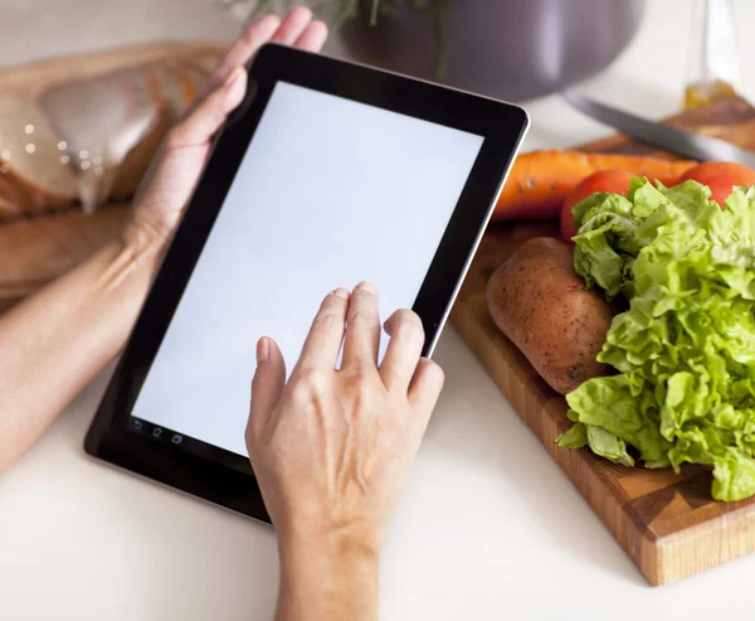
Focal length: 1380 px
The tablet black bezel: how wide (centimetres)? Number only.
18.3

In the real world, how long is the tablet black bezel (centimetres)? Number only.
32.0

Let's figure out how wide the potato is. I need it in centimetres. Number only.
6.3

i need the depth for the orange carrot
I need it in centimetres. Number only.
99.2

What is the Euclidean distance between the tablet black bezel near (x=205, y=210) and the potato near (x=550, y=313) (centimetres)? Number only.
24.6

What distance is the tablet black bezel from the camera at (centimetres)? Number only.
92.1

